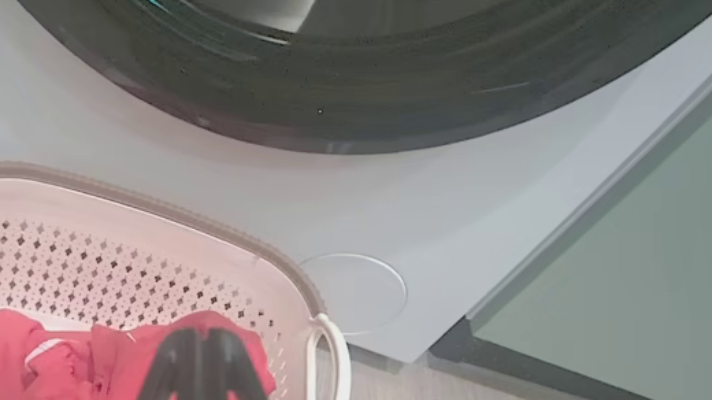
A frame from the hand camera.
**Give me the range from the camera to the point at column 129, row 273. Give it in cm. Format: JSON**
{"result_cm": 54}

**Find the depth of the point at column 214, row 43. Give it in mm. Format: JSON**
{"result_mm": 437}

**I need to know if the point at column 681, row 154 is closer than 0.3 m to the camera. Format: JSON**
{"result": false}

